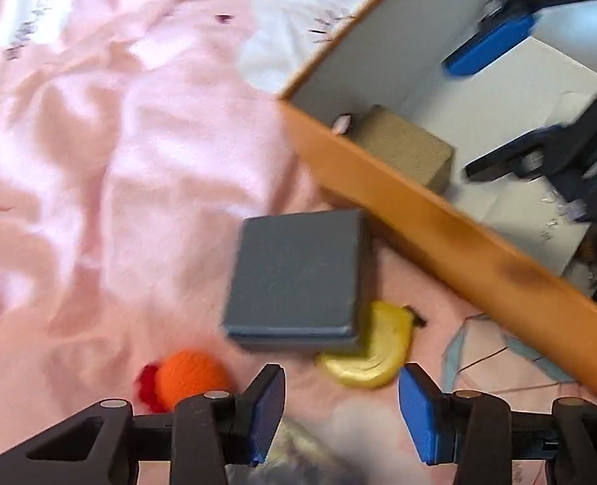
estimated depth of the spot at pixel column 24, row 422 (meters)	0.229
the spot at pixel column 289, row 122 range from camera (meters)	0.210
distance camera to the spot at pixel column 106, row 475 (meters)	0.066
the spot at pixel column 96, row 460 to the spot at pixel column 24, row 422 dist (meters)	0.215
